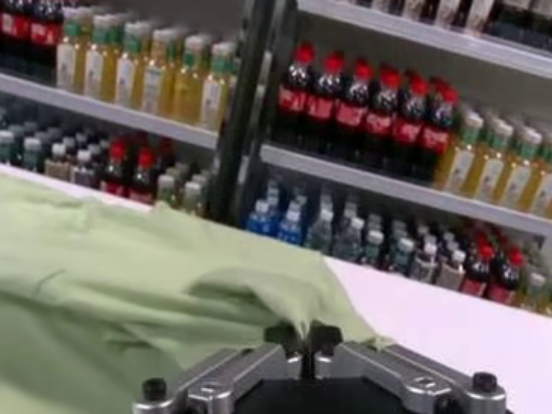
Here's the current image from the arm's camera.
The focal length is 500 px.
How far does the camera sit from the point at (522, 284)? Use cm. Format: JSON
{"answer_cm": 125.6}
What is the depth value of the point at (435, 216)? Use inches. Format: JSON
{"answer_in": 57.8}
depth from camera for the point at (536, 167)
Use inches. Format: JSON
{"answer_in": 46.7}
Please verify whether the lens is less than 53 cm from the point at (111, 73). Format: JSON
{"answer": false}
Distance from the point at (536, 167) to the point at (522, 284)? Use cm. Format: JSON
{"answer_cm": 30.0}
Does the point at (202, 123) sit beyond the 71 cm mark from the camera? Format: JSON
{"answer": true}
